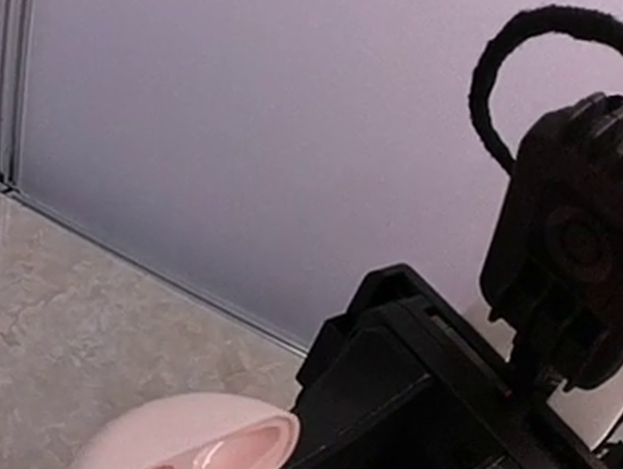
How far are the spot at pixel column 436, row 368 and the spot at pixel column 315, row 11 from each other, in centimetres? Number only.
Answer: 50.4
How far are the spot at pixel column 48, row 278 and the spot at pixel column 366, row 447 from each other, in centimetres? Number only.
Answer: 55.8
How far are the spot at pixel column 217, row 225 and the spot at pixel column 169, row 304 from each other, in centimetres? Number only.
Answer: 11.5
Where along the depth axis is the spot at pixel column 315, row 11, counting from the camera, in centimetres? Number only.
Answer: 58.9
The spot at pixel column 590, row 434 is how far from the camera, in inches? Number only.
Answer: 5.9
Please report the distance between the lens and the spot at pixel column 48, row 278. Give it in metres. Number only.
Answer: 0.622
